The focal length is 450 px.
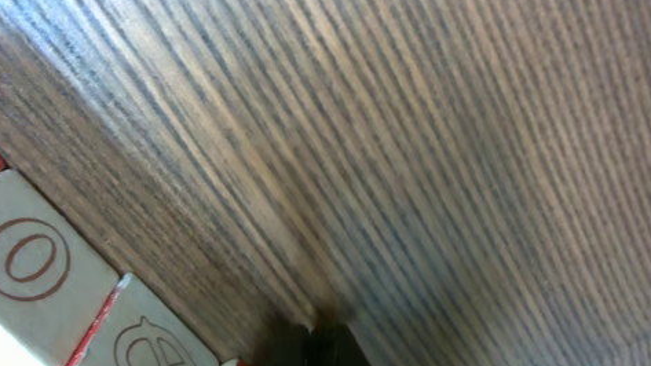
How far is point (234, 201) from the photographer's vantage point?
90 mm

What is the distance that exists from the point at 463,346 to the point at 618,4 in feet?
0.26

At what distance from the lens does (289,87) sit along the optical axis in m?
0.08

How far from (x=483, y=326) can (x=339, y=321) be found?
3.5 cm

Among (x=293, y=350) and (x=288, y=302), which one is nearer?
(x=293, y=350)

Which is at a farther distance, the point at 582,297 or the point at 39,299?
the point at 582,297

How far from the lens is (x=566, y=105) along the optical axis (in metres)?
0.09

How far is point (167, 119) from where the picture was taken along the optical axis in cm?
8.4

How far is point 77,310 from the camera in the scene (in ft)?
0.25

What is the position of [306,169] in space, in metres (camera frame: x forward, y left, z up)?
(0.089, 0.004, 0.003)

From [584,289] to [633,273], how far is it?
12 mm

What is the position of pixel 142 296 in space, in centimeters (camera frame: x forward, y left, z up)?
(9.1, 3.8, -2.3)

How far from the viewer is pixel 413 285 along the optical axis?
10.0cm

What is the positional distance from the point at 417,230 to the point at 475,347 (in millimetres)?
36

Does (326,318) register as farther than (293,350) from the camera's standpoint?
Yes

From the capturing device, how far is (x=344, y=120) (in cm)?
8.6

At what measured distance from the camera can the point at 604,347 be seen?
4.38 inches

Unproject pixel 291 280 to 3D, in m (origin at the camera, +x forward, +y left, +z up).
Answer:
(0.097, 0.008, -0.021)

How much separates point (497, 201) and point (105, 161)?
80 mm

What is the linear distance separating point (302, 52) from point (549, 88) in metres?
0.05

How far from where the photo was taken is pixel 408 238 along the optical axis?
0.10m
